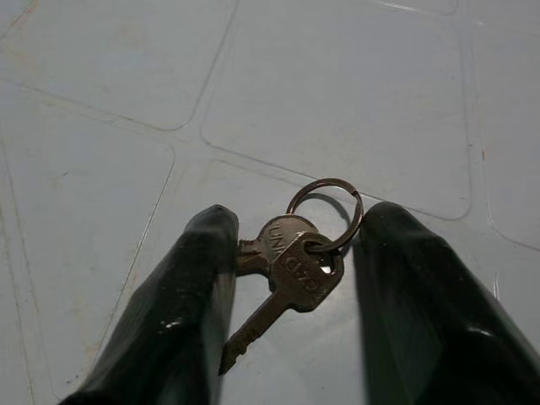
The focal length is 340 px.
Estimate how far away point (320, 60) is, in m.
0.15
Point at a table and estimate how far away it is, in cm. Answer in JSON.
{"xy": [338, 92], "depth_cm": 14.2}
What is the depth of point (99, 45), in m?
0.16
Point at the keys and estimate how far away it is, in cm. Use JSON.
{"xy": [291, 262], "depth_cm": 10.2}
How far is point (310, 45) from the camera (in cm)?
15.6
